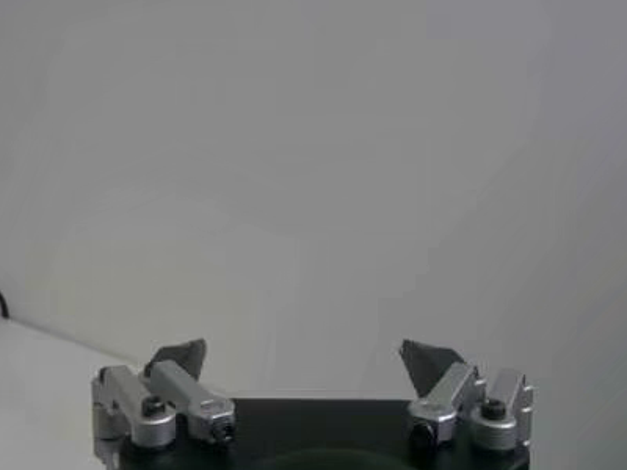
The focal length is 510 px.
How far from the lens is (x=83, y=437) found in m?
0.43

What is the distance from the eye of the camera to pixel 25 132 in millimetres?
567

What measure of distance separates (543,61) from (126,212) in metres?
0.44

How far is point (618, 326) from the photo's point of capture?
19.35 inches

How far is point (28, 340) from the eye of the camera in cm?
56.2

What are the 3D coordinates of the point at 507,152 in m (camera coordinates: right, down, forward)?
(0.179, -0.076, 0.487)

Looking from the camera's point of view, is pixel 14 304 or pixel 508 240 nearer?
pixel 508 240

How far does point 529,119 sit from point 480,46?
0.08 metres

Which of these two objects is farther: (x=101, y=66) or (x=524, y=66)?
(x=101, y=66)

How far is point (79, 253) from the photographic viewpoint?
57.4 centimetres

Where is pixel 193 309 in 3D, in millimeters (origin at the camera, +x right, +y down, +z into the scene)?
(-133, 82, 559)

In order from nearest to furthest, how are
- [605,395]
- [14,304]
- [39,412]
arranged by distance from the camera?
[39,412] < [605,395] < [14,304]

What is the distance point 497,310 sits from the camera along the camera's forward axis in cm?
50.7

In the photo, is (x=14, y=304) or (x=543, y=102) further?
(x=14, y=304)

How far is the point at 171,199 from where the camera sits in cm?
54.8

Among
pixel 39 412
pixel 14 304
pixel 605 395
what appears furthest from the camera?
pixel 14 304

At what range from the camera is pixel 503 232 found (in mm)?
497

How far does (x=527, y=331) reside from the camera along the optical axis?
1.658ft

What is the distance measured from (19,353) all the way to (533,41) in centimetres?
59.9

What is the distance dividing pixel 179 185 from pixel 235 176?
0.212 feet

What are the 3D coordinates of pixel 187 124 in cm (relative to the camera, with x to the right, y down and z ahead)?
(-13.4, -11.7, 53.5)

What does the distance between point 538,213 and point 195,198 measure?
34.0cm

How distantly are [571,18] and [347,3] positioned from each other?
0.20 metres
